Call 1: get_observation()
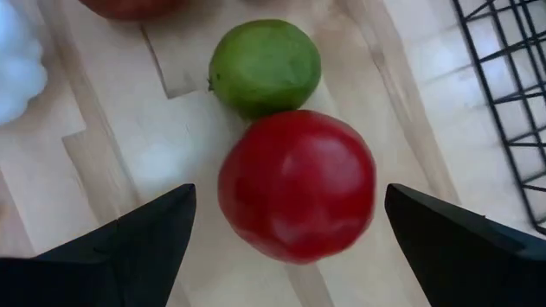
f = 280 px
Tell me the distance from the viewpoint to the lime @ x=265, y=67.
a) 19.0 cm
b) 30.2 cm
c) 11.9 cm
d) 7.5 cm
c) 11.9 cm
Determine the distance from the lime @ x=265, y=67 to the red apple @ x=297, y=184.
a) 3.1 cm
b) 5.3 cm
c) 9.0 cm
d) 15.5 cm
b) 5.3 cm
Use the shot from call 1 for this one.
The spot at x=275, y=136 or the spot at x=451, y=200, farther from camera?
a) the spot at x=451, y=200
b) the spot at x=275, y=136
a) the spot at x=451, y=200
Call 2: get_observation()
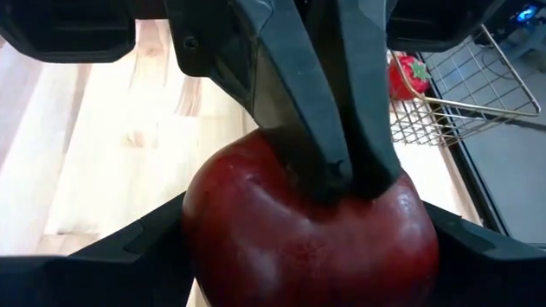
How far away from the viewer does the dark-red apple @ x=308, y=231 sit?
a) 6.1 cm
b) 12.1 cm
a) 6.1 cm
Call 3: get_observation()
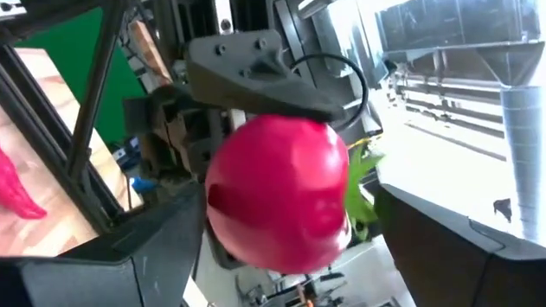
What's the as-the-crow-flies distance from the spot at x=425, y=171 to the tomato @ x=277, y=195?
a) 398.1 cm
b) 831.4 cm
a) 398.1 cm
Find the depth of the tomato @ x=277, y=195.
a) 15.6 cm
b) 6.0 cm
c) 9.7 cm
c) 9.7 cm
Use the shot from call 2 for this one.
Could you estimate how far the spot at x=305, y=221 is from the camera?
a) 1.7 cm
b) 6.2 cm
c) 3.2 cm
b) 6.2 cm
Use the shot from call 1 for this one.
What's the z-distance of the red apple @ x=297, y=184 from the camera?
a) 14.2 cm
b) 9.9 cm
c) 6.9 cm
b) 9.9 cm
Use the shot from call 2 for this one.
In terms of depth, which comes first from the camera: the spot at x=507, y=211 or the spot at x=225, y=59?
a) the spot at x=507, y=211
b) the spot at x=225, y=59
b) the spot at x=225, y=59
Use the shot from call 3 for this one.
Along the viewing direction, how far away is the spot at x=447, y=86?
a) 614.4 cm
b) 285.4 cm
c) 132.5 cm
b) 285.4 cm
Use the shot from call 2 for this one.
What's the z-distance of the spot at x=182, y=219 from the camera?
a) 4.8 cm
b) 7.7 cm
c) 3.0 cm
b) 7.7 cm
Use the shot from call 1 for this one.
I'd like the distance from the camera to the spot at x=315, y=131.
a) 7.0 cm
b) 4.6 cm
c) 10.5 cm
c) 10.5 cm
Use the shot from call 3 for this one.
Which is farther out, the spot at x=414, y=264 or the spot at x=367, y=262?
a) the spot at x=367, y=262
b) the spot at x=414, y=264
a) the spot at x=367, y=262
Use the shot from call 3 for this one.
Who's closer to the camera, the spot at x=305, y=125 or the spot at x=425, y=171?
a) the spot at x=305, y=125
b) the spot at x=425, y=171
a) the spot at x=305, y=125
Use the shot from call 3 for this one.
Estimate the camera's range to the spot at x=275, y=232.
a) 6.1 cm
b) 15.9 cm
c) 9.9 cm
c) 9.9 cm
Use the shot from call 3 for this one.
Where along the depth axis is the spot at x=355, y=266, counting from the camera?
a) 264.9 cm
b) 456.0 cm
b) 456.0 cm
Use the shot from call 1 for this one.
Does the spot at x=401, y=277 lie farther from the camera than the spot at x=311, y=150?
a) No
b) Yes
b) Yes
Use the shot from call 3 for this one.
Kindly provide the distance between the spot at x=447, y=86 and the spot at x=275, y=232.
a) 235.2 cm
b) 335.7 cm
b) 335.7 cm
